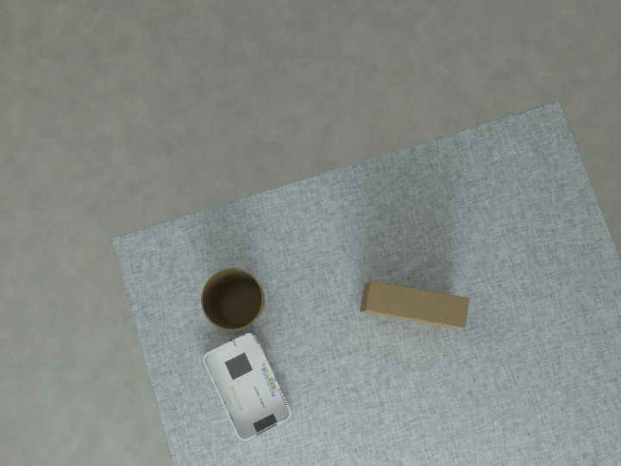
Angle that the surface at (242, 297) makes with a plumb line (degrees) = 90
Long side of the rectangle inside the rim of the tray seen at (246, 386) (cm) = 15.5
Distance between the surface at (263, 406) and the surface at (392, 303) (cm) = 29.5
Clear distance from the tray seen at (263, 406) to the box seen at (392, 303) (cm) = 17.9
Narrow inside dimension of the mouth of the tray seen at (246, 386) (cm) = 9.3
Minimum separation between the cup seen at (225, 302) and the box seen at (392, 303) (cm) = 15.9
